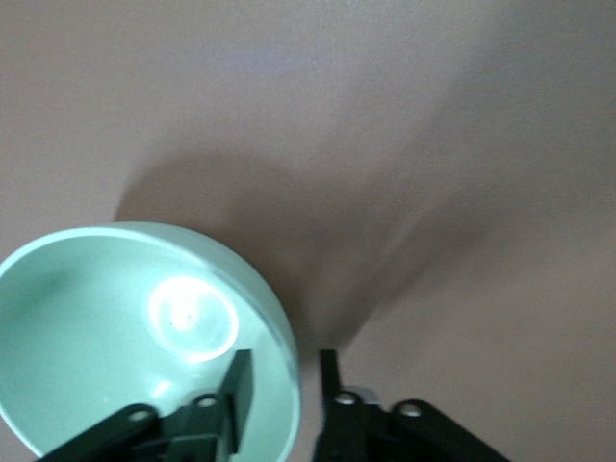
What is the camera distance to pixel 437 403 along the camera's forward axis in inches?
7.44

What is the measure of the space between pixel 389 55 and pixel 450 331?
0.127 metres

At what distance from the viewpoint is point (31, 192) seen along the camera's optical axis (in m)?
0.189

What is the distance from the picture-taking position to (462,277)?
169 mm

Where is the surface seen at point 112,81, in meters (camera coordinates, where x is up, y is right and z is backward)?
(0.068, -0.089, -0.165)

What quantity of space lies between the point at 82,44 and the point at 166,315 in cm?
12.8

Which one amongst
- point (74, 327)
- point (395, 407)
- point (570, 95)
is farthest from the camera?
point (74, 327)

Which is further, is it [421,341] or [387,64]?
[421,341]

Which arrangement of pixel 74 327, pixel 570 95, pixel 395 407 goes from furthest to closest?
pixel 74 327 > pixel 570 95 > pixel 395 407

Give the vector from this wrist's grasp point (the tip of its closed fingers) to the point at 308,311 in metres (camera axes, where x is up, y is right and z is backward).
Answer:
(0.021, 0.010, -0.019)

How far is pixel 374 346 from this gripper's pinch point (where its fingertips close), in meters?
0.048

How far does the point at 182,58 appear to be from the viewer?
0.517ft

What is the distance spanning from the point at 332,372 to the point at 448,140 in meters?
0.104

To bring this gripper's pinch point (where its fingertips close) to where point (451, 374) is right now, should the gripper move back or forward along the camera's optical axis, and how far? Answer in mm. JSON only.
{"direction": "forward", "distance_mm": 20}

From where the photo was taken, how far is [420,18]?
0.463 feet

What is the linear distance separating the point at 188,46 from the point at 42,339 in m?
0.137

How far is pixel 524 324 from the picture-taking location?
0.173 metres

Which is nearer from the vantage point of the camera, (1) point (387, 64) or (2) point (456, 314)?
(1) point (387, 64)

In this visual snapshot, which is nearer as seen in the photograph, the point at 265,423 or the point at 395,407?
the point at 395,407

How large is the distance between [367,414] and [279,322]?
1.72 inches

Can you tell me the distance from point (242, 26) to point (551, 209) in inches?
5.89

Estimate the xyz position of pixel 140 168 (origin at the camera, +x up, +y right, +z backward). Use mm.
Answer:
(30, -81, -176)

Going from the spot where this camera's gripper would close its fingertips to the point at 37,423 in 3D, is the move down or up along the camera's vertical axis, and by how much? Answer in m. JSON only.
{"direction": "down", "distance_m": 0.019}

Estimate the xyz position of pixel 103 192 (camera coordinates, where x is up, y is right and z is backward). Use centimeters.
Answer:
(1.9, -10.2, -18.2)

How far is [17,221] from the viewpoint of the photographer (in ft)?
0.641

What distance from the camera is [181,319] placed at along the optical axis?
0.594 feet

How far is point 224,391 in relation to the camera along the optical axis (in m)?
0.126
